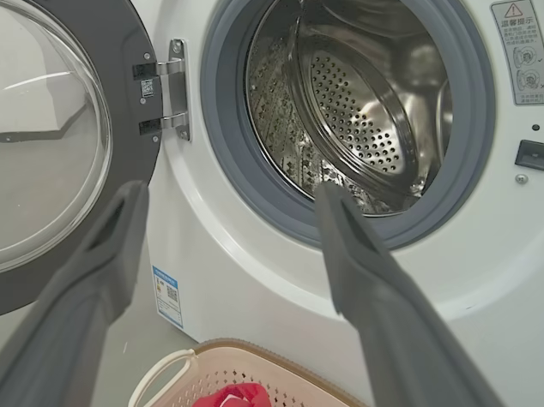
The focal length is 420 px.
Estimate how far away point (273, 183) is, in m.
0.594
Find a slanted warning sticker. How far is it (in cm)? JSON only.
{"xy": [514, 13], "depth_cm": 31.4}
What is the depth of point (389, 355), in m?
0.066
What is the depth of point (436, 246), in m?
0.411
